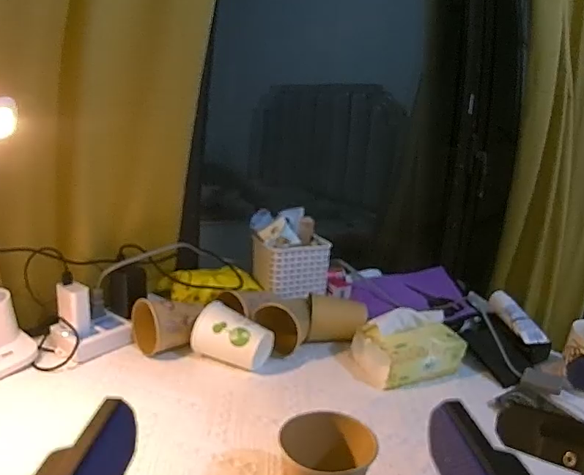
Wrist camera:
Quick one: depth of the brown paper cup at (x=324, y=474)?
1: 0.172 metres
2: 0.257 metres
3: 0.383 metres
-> 2: 0.257 metres
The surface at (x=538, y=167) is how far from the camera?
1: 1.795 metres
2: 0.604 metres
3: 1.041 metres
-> 3: 1.041 metres
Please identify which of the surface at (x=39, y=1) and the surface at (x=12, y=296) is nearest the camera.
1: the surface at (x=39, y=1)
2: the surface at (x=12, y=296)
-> 1: the surface at (x=39, y=1)
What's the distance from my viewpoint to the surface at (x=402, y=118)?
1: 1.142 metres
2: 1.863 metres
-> 1: 1.142 metres
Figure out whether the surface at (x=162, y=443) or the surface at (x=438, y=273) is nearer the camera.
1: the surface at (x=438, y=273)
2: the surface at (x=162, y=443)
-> 2: the surface at (x=162, y=443)
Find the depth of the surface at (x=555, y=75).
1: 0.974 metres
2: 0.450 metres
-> 1: 0.974 metres
